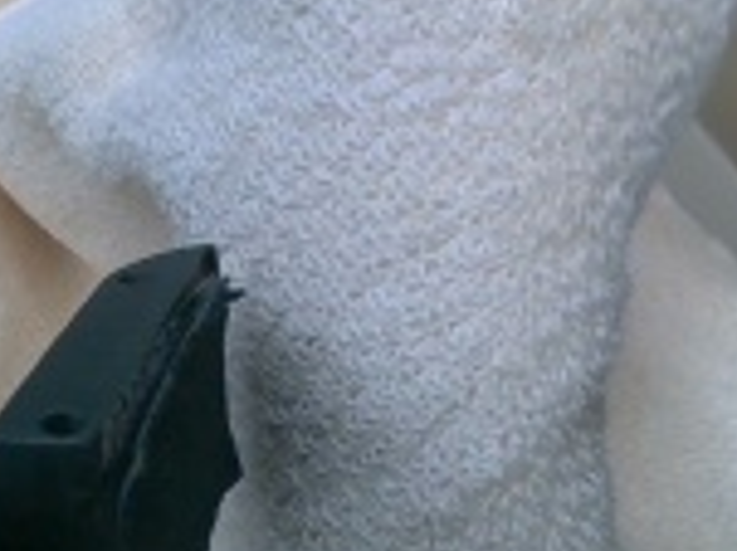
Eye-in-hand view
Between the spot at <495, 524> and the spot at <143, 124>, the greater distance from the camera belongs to the spot at <143, 124>.
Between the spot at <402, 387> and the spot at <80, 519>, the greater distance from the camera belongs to the spot at <402, 387>.
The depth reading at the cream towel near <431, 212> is 10cm.
